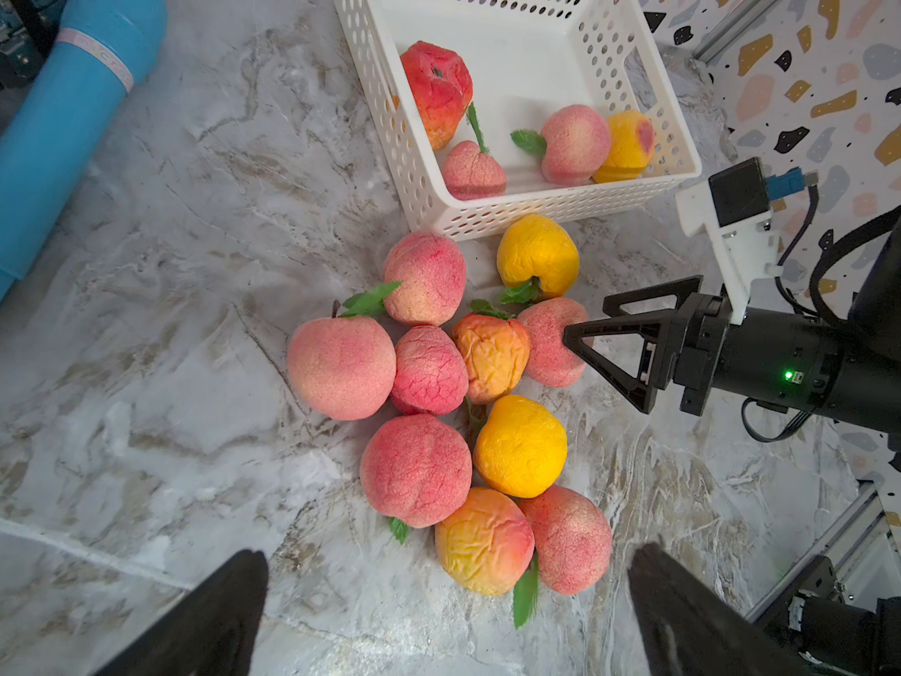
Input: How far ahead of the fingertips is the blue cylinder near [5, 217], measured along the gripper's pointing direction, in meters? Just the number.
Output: 0.150
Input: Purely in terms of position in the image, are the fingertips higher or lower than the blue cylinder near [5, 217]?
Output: lower
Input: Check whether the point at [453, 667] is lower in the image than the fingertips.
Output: yes
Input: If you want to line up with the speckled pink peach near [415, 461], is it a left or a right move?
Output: left
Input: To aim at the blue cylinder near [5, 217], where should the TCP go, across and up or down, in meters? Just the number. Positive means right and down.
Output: -0.236, -0.057
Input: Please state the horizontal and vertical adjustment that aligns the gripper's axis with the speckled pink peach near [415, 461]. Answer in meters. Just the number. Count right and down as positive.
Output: -0.021, 0.074
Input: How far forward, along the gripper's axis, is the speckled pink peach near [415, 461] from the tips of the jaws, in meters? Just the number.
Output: 0.119
